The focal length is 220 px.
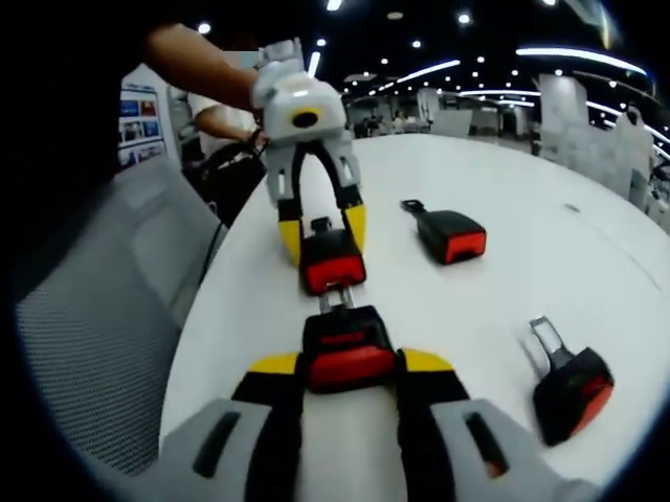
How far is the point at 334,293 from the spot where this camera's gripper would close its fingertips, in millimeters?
61

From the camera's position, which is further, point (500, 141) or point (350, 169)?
point (500, 141)

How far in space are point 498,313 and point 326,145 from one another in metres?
0.22

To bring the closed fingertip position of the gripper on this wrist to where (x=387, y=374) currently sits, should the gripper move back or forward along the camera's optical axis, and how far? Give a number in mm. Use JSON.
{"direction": "back", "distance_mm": 21}

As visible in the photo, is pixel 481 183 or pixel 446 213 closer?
pixel 446 213

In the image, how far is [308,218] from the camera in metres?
0.33

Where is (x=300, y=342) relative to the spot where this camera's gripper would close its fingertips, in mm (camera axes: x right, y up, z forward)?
(-34, 1, 19)

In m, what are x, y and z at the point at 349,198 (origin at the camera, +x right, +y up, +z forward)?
(0.006, 0.057, 0.211)

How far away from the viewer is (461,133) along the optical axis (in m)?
1.15

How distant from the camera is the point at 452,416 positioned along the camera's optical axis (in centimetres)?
4.8

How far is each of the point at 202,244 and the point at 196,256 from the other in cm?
3.0

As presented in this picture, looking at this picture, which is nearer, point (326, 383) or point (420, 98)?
point (326, 383)

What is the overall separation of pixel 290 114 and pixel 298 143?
4.9 cm

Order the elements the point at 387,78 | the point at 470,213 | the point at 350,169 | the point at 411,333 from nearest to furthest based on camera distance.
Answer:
the point at 411,333 → the point at 350,169 → the point at 470,213 → the point at 387,78

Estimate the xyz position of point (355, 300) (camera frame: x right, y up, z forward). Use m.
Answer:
(0.009, -0.035, 0.170)

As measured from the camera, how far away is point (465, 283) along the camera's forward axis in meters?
0.16

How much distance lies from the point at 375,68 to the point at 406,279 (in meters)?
6.50

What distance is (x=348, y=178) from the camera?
21.1 centimetres

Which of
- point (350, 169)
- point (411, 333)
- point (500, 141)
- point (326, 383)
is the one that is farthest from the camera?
point (500, 141)

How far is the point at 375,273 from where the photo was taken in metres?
0.19

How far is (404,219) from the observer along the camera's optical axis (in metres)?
0.27

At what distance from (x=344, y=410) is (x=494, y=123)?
651.1 cm

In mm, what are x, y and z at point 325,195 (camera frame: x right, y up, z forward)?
(-35, 119, 416)

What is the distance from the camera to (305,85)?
0.14 m

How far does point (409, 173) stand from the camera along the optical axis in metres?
0.47

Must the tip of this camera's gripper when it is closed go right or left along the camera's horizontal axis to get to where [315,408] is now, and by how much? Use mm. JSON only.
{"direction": "left", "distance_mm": 20}

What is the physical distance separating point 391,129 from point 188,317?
5.83 metres
